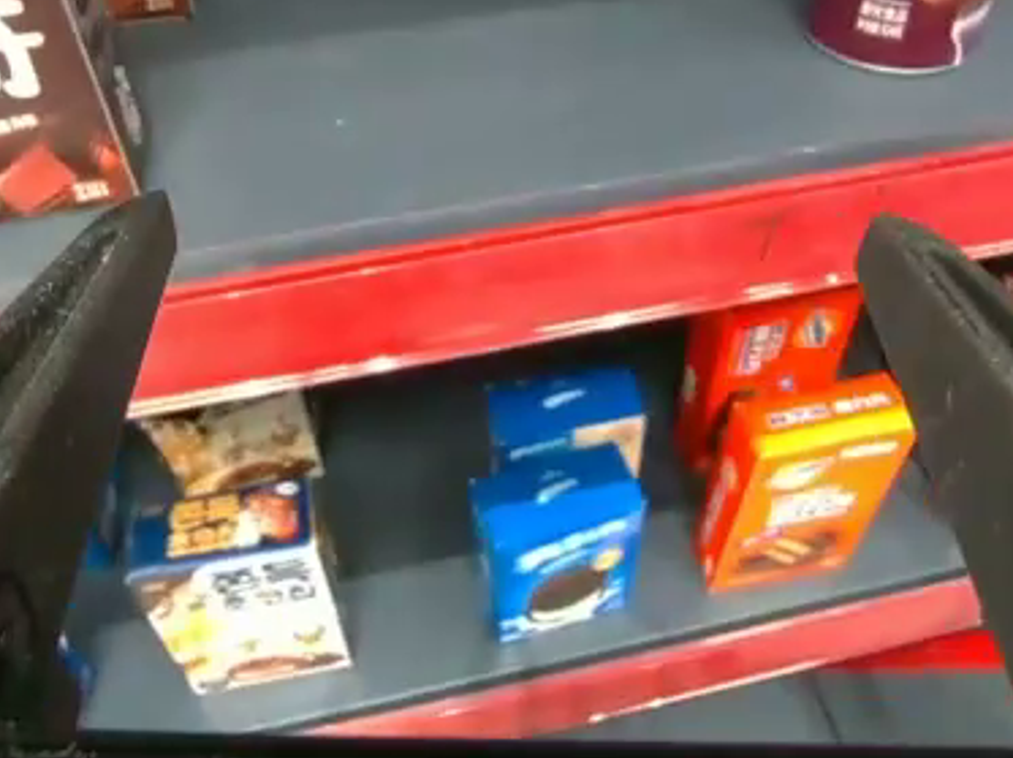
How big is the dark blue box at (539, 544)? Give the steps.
Actual size ≈ 9.8 cm
Edges: (484, 555), (638, 527)
Apparent size = √((638 − 484)² + (555 − 527)²) = 157 px
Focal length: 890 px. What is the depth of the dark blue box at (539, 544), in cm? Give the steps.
Depth = focal length × actual size / apparent size = 890 × 9.8 / 157 = 55.6 cm
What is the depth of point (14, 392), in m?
0.088
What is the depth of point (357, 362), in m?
0.297
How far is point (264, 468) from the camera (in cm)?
67.7
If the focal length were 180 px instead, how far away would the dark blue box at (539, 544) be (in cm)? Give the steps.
Depth = focal length × actual size / apparent size = 180 × 9.8 / 157 = 11.2 cm
